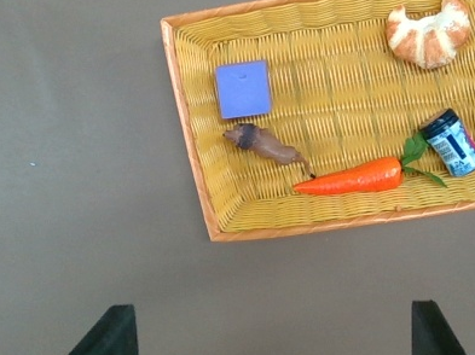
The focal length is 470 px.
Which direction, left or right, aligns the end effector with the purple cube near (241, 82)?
left
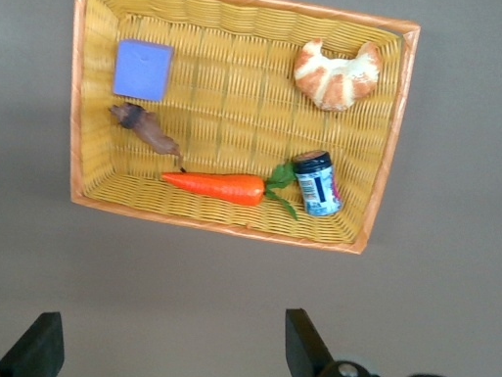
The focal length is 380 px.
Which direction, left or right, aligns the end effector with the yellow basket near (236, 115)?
right
